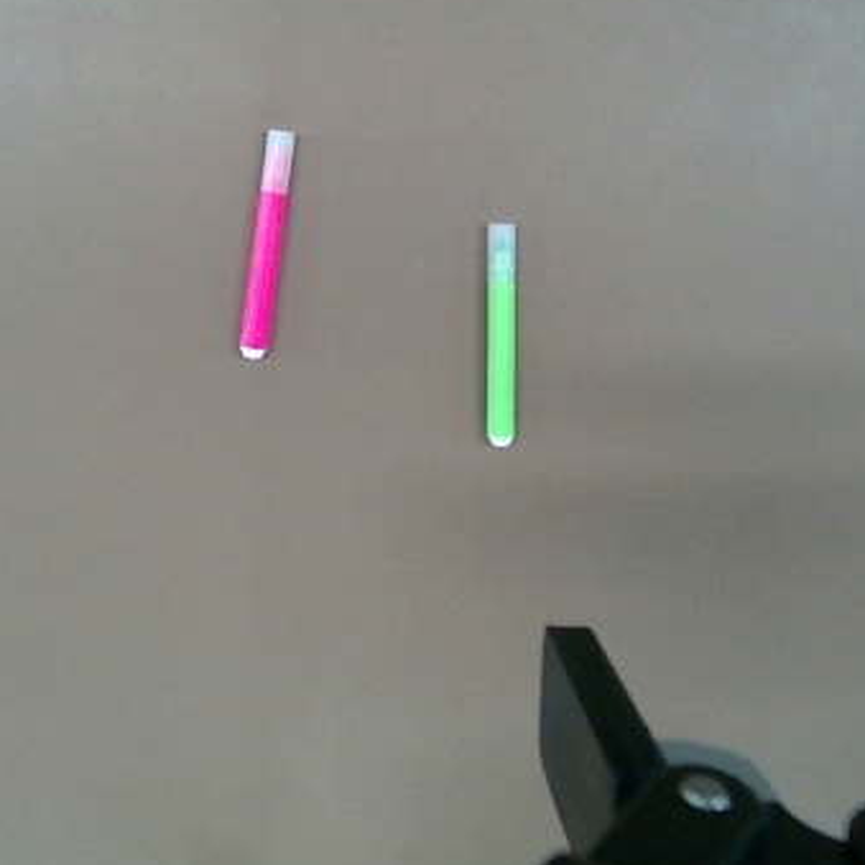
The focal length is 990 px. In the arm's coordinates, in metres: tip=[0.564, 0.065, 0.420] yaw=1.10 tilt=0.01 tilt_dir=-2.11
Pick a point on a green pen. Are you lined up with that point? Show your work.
Green pen: pixel (501, 236)
Spot straight below the gripper: (309, 310)
Offset right in the picture: about 0.113 m
Offset up in the picture: about 0.043 m
Picture right, in the arm's axes = (cos(yaw), sin(yaw)) = (cos(1.10), sin(1.10)) = (0.454, 0.891)
Picture up, in the arm's axes = (-sin(yaw), cos(yaw)) = (-0.891, 0.454)
Move = offset right * picture right + offset up * picture up = 0.113 * (0.454, 0.891) + 0.043 * (-0.891, 0.454) = (0.013, 0.120) m
Goal = tip + move = (0.564, 0.065) + (0.013, 0.120) = (0.577, 0.185) m
Length of the move = sqrt(0.013^2 + 0.120^2) = 0.121 m
Lined up (within 0.02 m)? 0.121 >= 0.02, so no
